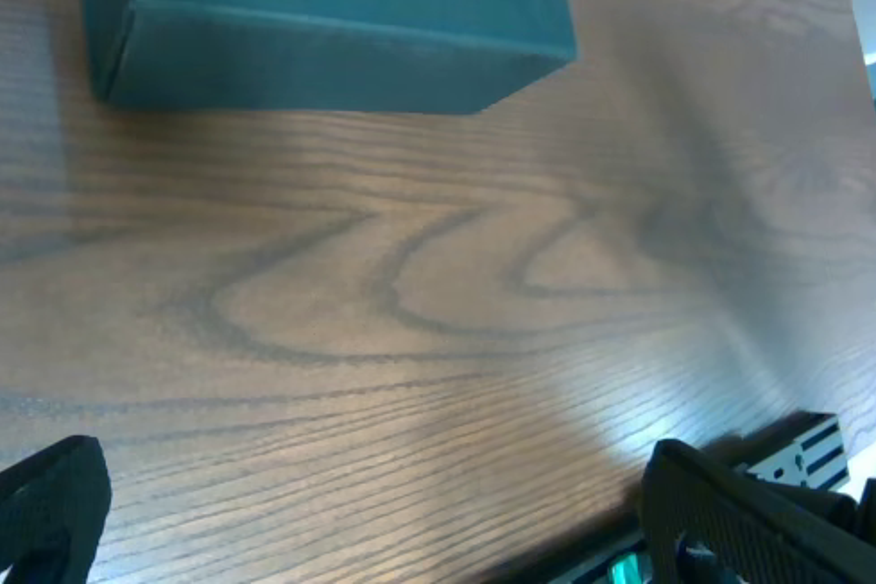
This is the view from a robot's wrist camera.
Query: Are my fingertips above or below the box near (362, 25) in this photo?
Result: In the photo, the fingertips are below the box near (362, 25).
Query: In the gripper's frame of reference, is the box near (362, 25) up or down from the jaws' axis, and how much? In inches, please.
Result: In the gripper's frame, the vertical correction needed to align with the box near (362, 25) is 2.2 inches up.
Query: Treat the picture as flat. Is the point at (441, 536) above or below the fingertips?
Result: The point at (441, 536) appears below the fingertips in the picture.
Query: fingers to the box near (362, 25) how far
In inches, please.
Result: The Euclidean distance from the gripper fingertips to the box is 6.5 inches.
